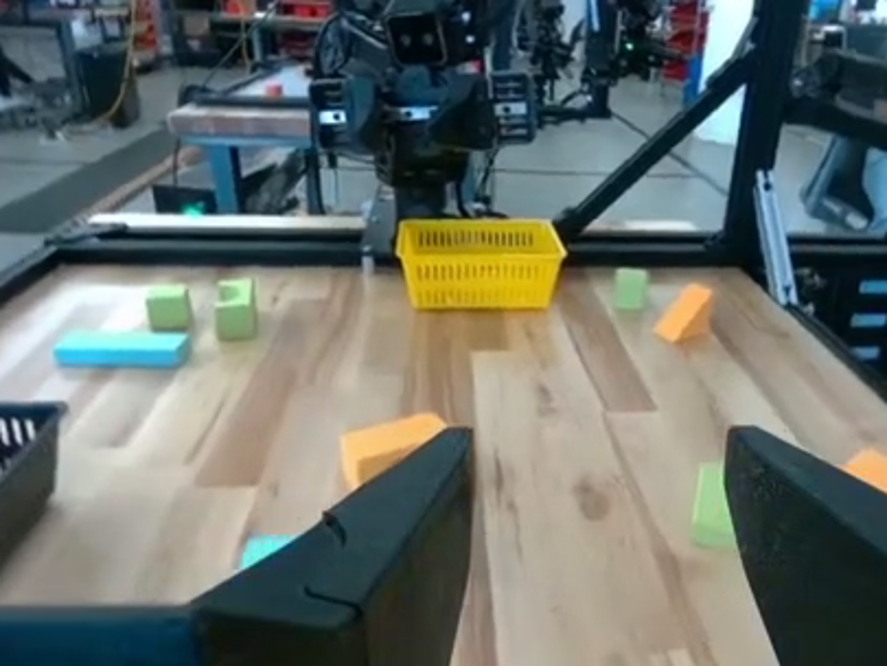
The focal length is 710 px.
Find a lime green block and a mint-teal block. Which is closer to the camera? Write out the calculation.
Lime green block: pixel (712, 533), depth ≈ 39.0 cm
Mint-teal block: pixel (95, 351), depth ≈ 53.7 cm
Comparison: 39.0 < 53.7
Closer: lime green block
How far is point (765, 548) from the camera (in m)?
0.091
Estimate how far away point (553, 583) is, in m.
0.362
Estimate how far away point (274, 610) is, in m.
0.056
